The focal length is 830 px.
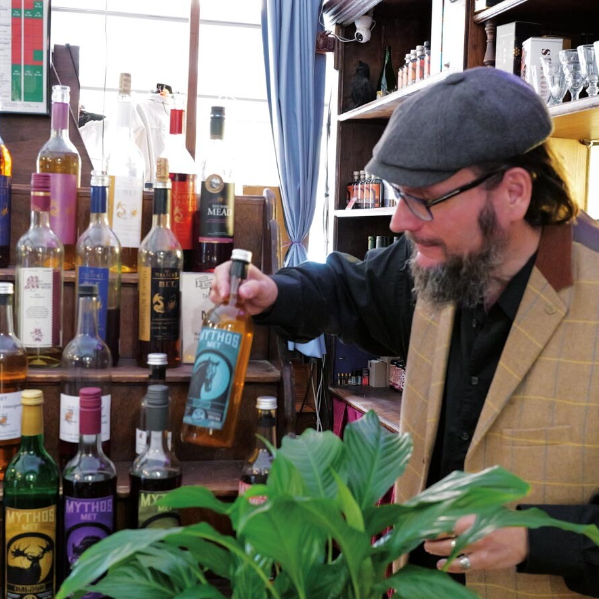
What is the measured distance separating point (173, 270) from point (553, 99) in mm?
1188

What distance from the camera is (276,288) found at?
1524 millimetres

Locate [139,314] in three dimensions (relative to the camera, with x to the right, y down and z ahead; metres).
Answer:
(-0.31, 0.03, 1.63)

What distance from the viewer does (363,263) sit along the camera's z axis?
1749 millimetres

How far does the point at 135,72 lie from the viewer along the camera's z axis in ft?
18.3

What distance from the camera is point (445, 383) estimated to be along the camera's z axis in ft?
4.81

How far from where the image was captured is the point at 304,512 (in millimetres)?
587

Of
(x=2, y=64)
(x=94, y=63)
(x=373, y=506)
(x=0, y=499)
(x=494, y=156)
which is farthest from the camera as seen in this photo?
(x=94, y=63)

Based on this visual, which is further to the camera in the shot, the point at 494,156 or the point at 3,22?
the point at 3,22

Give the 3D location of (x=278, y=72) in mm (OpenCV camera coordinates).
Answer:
(-120, -1330, 4846)

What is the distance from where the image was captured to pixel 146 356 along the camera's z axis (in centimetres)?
163

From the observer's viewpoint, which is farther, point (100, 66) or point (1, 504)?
point (100, 66)

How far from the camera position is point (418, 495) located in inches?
24.6

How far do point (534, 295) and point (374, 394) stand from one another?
8.19 ft

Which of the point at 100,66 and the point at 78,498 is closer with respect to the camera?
the point at 78,498

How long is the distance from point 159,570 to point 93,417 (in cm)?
54

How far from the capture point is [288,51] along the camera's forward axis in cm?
482

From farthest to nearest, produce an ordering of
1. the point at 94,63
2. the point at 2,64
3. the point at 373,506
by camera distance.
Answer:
the point at 94,63, the point at 2,64, the point at 373,506

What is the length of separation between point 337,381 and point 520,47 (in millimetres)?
1940

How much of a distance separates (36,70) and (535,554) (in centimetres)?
164

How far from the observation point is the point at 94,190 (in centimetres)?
149

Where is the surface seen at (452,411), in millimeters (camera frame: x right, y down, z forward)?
(268, 195, 1444)

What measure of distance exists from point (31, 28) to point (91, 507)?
1288 mm
